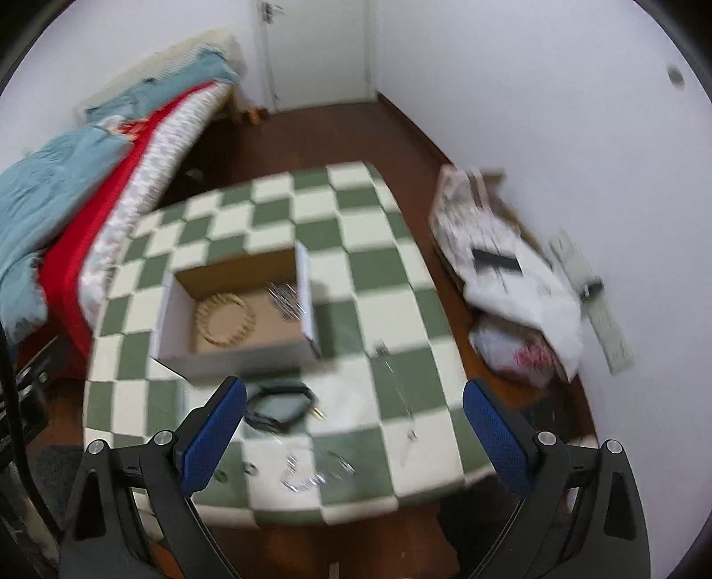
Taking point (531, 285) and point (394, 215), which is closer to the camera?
point (394, 215)

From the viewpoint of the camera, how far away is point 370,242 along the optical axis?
40.4cm

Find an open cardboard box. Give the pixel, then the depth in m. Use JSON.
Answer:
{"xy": [304, 287], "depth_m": 0.277}

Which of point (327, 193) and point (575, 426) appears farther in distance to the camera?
point (575, 426)

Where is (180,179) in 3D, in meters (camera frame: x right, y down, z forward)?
(-1.108, -0.786, 1.371)

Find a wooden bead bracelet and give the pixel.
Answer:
(226, 320)

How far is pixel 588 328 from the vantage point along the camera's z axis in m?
0.571

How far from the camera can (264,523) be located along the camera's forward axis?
210mm

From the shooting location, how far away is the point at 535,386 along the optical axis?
26.35 inches

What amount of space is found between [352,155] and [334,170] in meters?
1.026

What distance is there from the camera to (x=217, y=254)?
15.89 inches

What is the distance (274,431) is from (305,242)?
27.3cm

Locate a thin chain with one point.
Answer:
[381,348]

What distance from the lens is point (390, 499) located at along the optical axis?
0.227m

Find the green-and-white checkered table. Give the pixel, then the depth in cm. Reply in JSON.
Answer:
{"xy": [365, 276], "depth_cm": 37.1}

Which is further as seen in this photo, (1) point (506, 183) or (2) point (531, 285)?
(1) point (506, 183)

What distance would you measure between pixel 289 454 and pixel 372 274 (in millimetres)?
251

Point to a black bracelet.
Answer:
(278,408)

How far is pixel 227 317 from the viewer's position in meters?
0.340

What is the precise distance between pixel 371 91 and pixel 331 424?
99.86 inches

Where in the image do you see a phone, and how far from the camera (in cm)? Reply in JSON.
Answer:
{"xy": [495, 259], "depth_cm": 69.3}

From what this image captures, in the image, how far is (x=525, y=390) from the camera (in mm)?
688

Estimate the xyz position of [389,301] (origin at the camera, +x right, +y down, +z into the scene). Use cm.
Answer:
(4.5, -0.1, 35.0)
